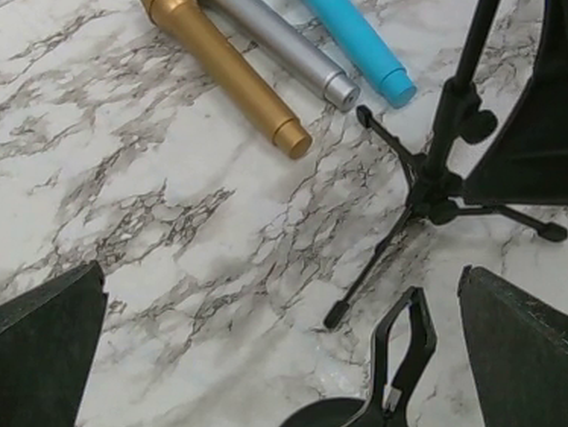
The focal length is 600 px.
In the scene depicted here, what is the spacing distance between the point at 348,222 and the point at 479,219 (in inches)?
4.13

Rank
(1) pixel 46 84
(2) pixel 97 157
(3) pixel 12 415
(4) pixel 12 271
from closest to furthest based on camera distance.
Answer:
(3) pixel 12 415 → (4) pixel 12 271 → (2) pixel 97 157 → (1) pixel 46 84

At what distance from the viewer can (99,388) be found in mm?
415

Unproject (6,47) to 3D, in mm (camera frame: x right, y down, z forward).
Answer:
(-266, -159, 576)

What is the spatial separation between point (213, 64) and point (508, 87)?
0.27m

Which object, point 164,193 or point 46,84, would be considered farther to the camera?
point 46,84

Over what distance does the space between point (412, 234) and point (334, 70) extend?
0.525 feet

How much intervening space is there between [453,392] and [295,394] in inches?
4.28

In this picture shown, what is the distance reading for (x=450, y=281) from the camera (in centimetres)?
44.5

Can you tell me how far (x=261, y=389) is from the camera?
41.1cm

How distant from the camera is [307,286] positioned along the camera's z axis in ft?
1.47

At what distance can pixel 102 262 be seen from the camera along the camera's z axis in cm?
46.2

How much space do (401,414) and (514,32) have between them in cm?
49.1

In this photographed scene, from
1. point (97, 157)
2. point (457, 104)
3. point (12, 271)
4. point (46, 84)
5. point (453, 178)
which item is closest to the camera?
point (457, 104)

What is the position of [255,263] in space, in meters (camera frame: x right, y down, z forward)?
(-0.021, 0.038, 0.457)

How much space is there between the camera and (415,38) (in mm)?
568

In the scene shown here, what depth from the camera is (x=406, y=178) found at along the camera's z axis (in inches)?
19.21

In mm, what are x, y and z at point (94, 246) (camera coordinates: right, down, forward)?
(-147, 26, 468)

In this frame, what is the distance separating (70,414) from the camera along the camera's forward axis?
5.20 inches

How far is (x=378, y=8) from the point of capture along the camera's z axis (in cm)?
58.9

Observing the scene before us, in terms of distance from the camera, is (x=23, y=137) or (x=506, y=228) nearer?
(x=506, y=228)

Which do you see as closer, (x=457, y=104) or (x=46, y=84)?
(x=457, y=104)

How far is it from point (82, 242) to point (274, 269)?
15.2 centimetres
